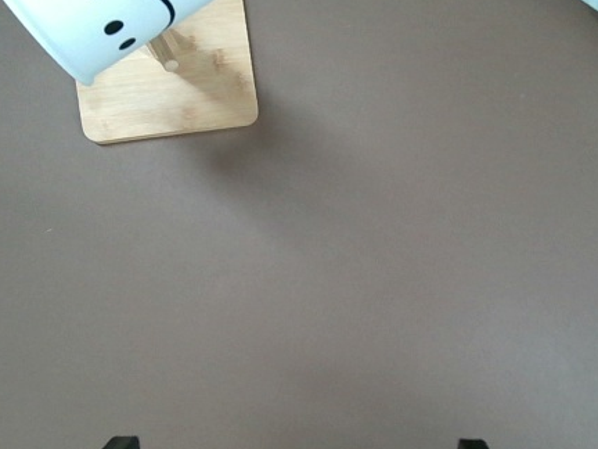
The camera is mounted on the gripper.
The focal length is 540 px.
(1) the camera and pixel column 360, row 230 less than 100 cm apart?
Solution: yes
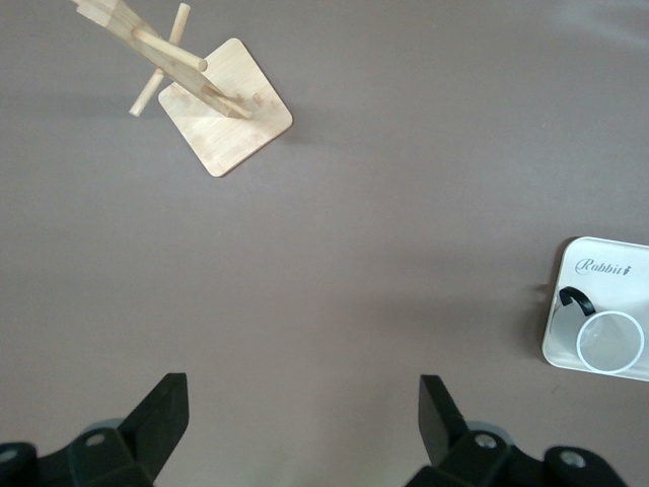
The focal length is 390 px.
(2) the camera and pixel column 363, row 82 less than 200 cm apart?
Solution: yes
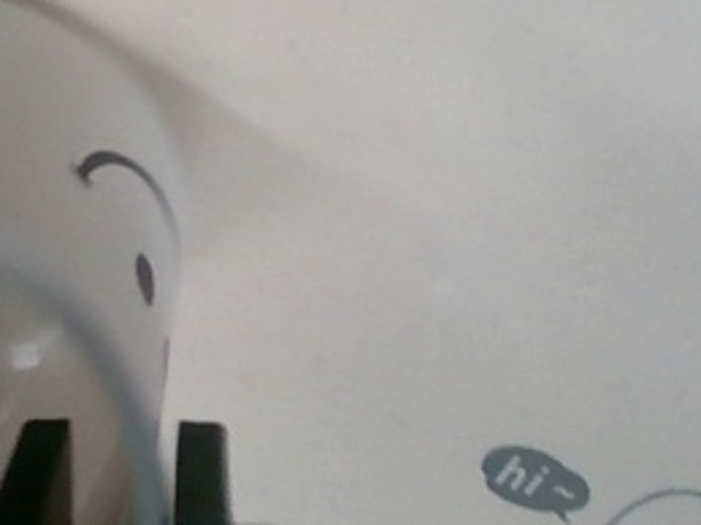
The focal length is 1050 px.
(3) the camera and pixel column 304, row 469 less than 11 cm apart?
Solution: no
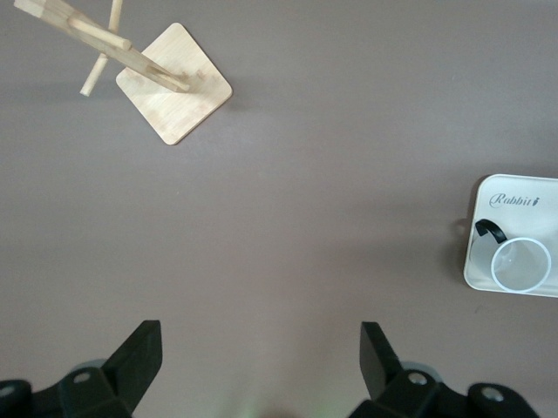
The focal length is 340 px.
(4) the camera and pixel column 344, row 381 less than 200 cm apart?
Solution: yes
